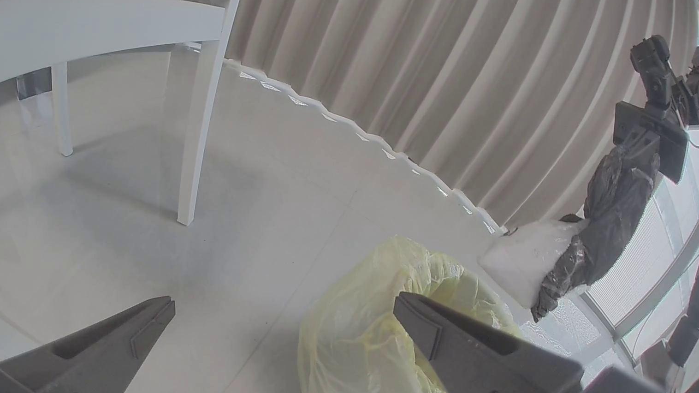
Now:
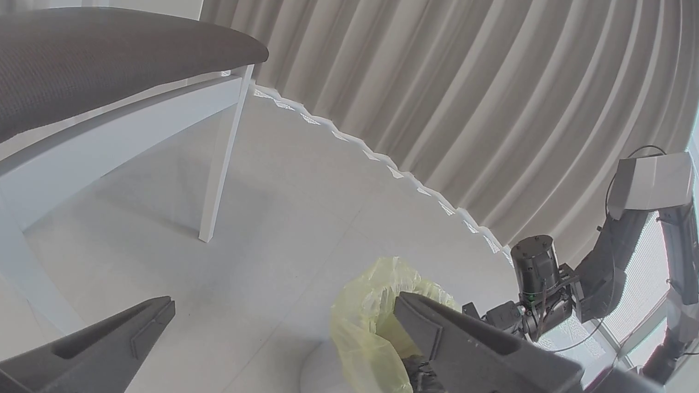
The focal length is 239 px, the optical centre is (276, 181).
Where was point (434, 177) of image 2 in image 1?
[428, 158]
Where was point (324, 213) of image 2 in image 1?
[319, 193]
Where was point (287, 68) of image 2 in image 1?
[274, 47]
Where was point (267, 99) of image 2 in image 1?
[252, 80]
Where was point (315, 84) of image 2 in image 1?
[303, 64]
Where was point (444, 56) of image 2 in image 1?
[437, 33]
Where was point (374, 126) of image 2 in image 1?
[366, 107]
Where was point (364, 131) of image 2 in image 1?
[355, 111]
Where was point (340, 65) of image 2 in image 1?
[329, 43]
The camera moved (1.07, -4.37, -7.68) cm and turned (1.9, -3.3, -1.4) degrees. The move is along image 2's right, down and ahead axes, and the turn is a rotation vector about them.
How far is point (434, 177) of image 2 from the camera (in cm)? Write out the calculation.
Same point in image 1: (428, 158)
Lens distortion: too large to triangulate
Depth by eye ≈ 120.2 cm
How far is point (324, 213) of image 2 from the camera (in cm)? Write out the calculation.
Same point in image 1: (319, 193)
Lens distortion: small
With the camera's turn undone = (319, 193) rotated by (-1.9, 3.3, 1.4) degrees = (333, 202)
Parallax in y = 202 - 213 = -11 px
Pixels from centre = 202 - 181 = 21 px
Depth = (focal length * move down - pixels from centre * move ahead) / parallax = (239 * (-4.37) - 21 * (-7.68)) / (-11) = (-1044.43 - (-161.28)) / (-11) = -883.15 / (-11) = 80.3 cm
